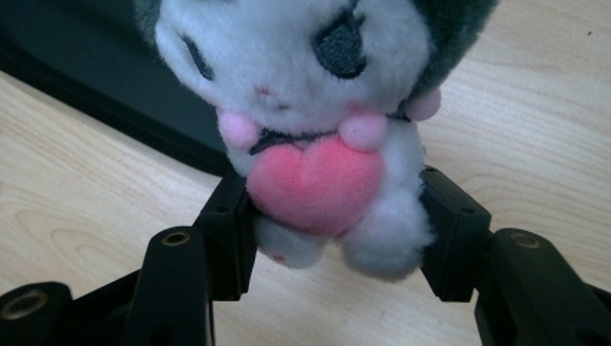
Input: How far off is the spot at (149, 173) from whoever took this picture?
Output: 20.1 centimeters
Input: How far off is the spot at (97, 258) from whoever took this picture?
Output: 20.7 centimeters
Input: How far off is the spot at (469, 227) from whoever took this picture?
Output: 7.1 centimeters
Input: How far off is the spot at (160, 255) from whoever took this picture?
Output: 6.2 centimeters
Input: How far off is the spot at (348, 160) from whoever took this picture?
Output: 7.0 centimeters
